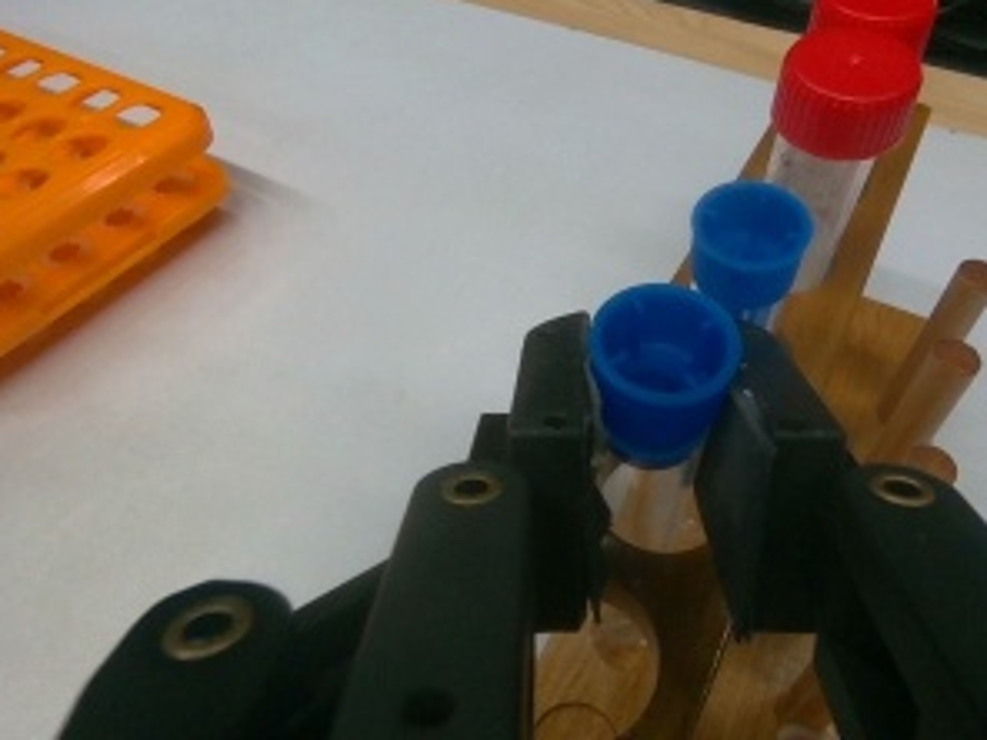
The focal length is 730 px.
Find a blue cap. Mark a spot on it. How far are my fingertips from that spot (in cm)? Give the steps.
Where the fingertips would meet: at (629, 381), depth ≈ 11.2 cm
Blue cap: at (665, 338), depth ≈ 9.2 cm
Ahead = object depth - fingertip depth = 9.2 - 11.2 = -2.0 cm
Right of the fingertips ≈ 0.3 cm
Down from the fingertips ≈ -0.7 cm
Straight-line distance = √(ahead² + right² + down²) = √((-2.0)² + 0.3² + (-0.7)²) = 2.1 cm
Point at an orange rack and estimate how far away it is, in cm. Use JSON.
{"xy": [41, 168], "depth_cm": 23.4}
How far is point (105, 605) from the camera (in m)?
0.19
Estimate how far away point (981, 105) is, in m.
0.38
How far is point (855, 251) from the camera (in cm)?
15.0
